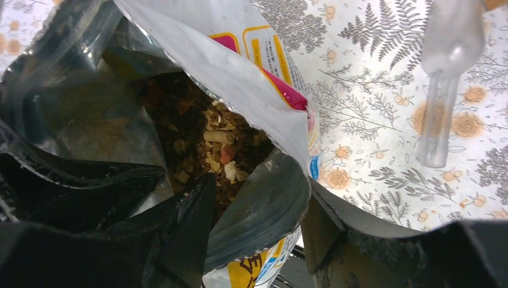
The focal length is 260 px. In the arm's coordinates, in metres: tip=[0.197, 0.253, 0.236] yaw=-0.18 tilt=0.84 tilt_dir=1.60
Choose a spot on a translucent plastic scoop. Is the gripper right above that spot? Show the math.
Translucent plastic scoop: pixel (454, 38)
Spot straight below the gripper: (255, 178)
Error right in the image ≈ 0.200 m
Error up in the image ≈ 0.142 m
Image right, in the arm's axes = (cos(yaw), sin(yaw)) = (cos(-0.18), sin(-0.18)) = (0.984, -0.179)
Image up, in the arm's axes = (-sin(yaw), cos(yaw)) = (0.179, 0.984)
Move = error right * image right + error up * image up = 0.200 * (0.984, -0.179) + 0.142 * (0.179, 0.984) = (0.222, 0.104) m
New position = tip + move = (0.197, 0.253) + (0.222, 0.104) = (0.419, 0.357) m
Distance to move = sqrt(0.222^2 + 0.104^2) = 0.245 m
Lined up (within 0.02 m)? 0.245 >= 0.02, so no
